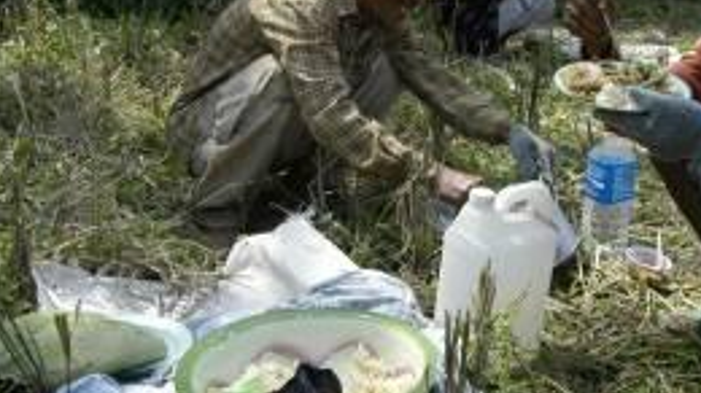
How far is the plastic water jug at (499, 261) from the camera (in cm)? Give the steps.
Edge pixels: (524, 182), (523, 351)
Real size: about 38.7 cm
Apparent size = sqrt((524 - 523)^2 + (351 - 182)^2) = 169 px
Focal length: about 1110 px
Depth = focal length * real size / apparent size = 1110 * 38.7 / 169 = 254.2 cm
